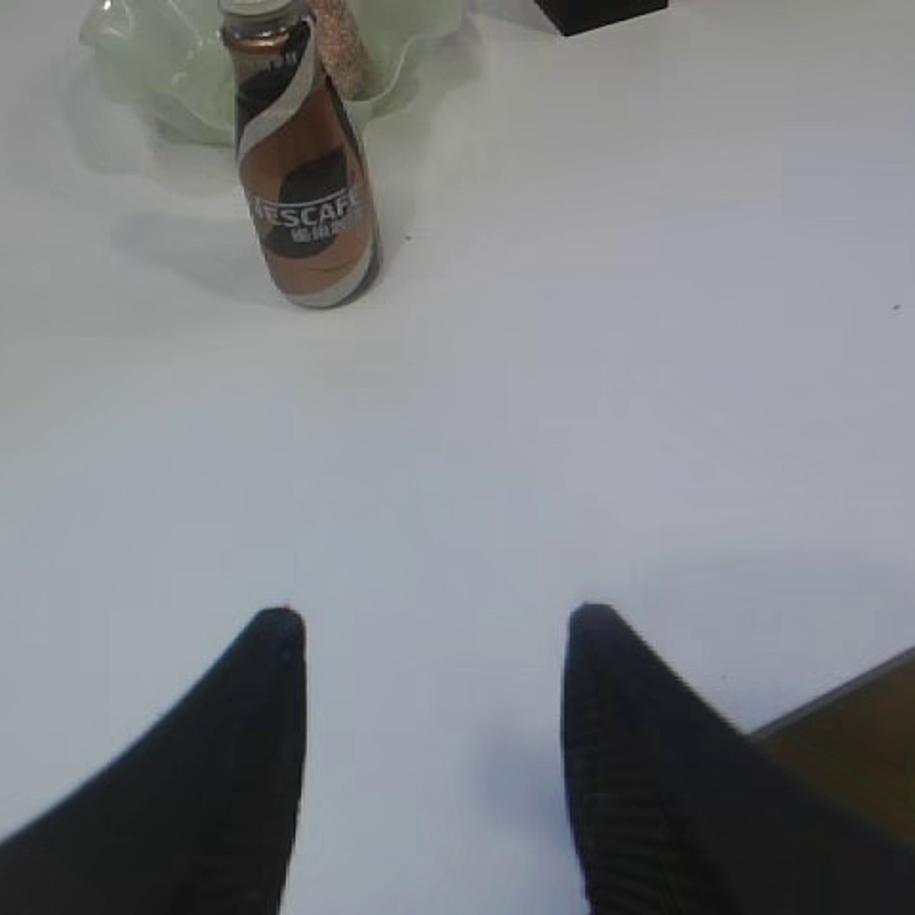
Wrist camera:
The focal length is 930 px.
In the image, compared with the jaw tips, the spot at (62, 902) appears lower.
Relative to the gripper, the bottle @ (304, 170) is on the left.
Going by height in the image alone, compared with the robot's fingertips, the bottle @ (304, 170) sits higher.
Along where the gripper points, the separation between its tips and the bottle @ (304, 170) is 30.7 cm.
